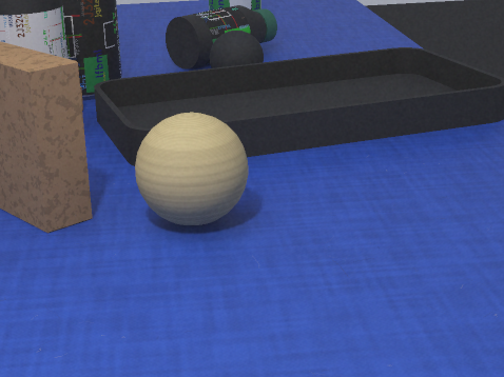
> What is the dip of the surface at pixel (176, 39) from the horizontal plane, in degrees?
90
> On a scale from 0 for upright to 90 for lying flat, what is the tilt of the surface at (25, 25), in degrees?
0
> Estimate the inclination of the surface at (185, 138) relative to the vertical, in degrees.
51
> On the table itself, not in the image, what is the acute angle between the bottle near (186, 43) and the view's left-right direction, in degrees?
44
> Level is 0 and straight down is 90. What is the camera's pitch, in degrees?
20
